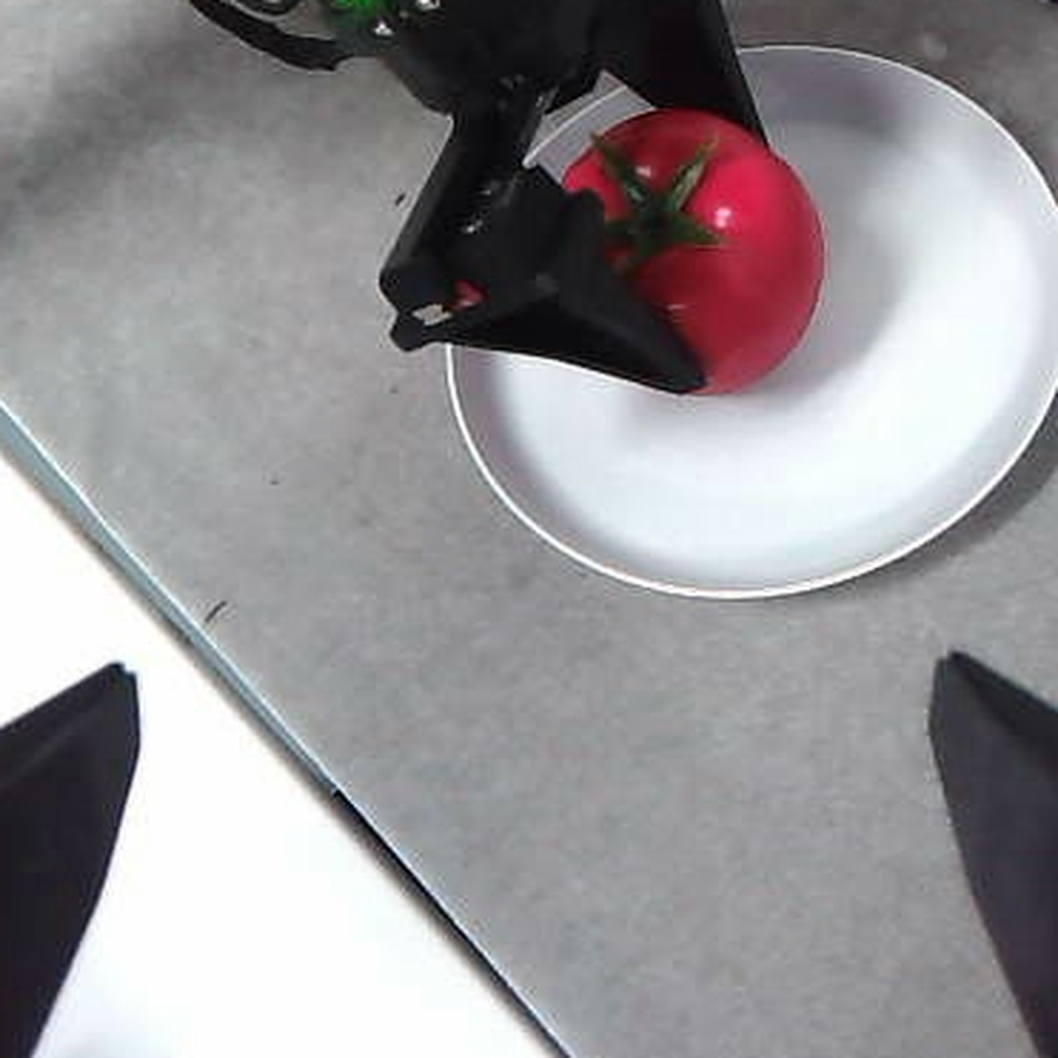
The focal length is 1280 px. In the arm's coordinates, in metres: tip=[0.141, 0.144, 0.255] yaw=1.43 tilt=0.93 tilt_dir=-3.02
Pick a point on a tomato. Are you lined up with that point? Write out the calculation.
Tomato: at (714, 221)
Spot straight below the gripper: (841, 960)
Error right in the picture ≈ -0.004 m
Error up in the picture ≈ 0.172 m
Picture right, in the arm's axes = (cos(yaw), sin(yaw)) = (cos(1.43), sin(1.43)) = (0.140, 0.990)
Picture up, in the arm's axes = (-sin(yaw), cos(yaw)) = (-0.990, 0.140)
Move = error right × picture right + error up × picture up = -0.004 × (0.140, 0.990) + 0.172 × (-0.990, 0.140) = (-0.171, 0.020) m
Target = tip + move = (0.141, 0.144) + (-0.171, 0.020) = (-0.030, 0.164) m
Distance to move = √((-0.171)² + 0.020²) = 0.172 m
Lined up (within 0.02 m)? 0.172 ≥ 0.02, so no
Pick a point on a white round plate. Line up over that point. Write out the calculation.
White round plate: at (788, 486)
Spot straight below the gripper: (841, 960)
Error right in the picture ≈ 0.001 m
Error up in the picture ≈ 0.123 m
Picture right, in the arm's axes = (cos(yaw), sin(yaw)) = (cos(1.43), sin(1.43)) = (0.140, 0.990)
Picture up, in the arm's axes = (-sin(yaw), cos(yaw)) = (-0.990, 0.140)
Move = error right × picture right + error up × picture up = 0.001 × (0.140, 0.990) + 0.123 × (-0.990, 0.140) = (-0.122, 0.018) m
Target = tip + move = (0.141, 0.144) + (-0.122, 0.018) = (0.019, 0.162) m
Distance to move = √((-0.122)² + 0.018²) = 0.123 m
Already lined up (within 0.02 m)? 0.123 ≥ 0.02, so no
